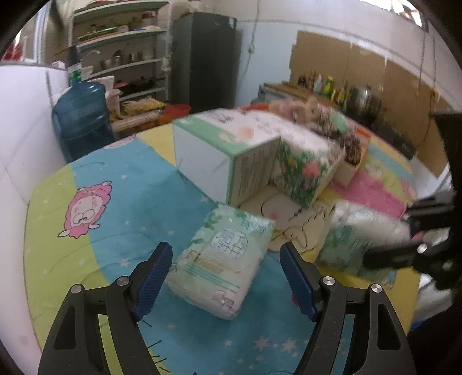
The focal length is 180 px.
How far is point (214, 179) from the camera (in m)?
0.158
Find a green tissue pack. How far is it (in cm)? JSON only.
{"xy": [222, 262], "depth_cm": 10.6}
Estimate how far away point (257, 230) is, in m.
0.123
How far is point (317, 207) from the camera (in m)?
0.186
